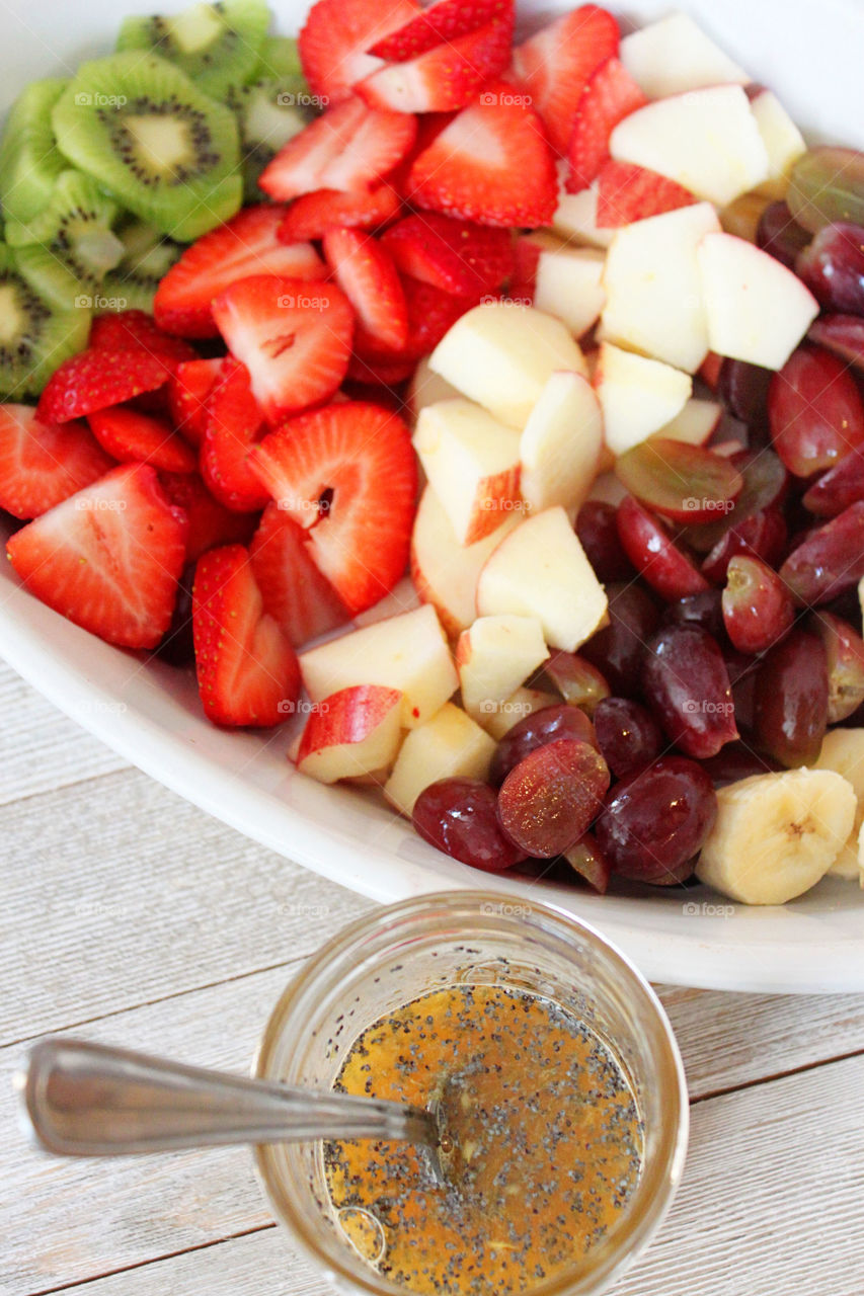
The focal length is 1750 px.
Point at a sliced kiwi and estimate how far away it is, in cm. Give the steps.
Location: (152, 142)
Edge pixels: (77, 74), (232, 214)
Span in the image = sqrt((232 - 77)^2 + (214 - 74)^2) = 209 px
Physical span: about 4.2 cm
Depth = focal length * physical span / span in the image = 1750 * 4.2 / 209 = 35.2 cm
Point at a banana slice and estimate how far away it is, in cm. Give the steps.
Location: (777, 834)
Edge pixels: (707, 884), (849, 783)
Span in the image = sqrt((849 - 707)^2 + (884 - 783)^2) = 174 px
Physical span: about 3.1 cm
Depth = focal length * physical span / span in the image = 1750 * 3.1 / 174 = 31.2 cm
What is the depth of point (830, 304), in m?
0.347
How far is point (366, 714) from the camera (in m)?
0.326
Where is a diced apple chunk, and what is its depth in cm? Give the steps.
Location: (697, 143)
Edge pixels: (615, 128), (767, 154)
Span in the image = sqrt((767 - 615)^2 + (154 - 128)^2) = 154 px
Physical span: about 3.1 cm
Depth = focal length * physical span / span in the image = 1750 * 3.1 / 154 = 35.2 cm
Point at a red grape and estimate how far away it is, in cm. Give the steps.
Location: (689, 690)
Edge pixels: (669, 626), (711, 754)
Span in the image = sqrt((711 - 669)^2 + (754 - 626)^2) = 135 px
Physical span: about 2.5 cm
Depth = focal length * physical span / span in the image = 1750 * 2.5 / 135 = 32.4 cm
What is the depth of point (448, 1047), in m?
0.292
